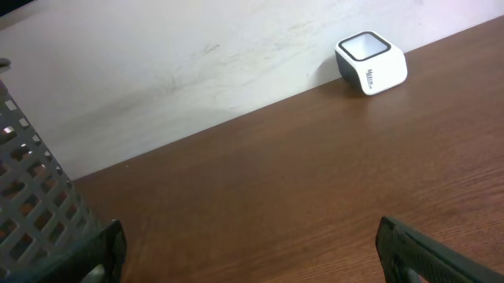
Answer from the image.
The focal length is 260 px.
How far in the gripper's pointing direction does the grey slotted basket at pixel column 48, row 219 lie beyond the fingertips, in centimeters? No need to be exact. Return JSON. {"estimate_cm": 15}
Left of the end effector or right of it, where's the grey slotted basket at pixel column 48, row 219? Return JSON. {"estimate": "left"}
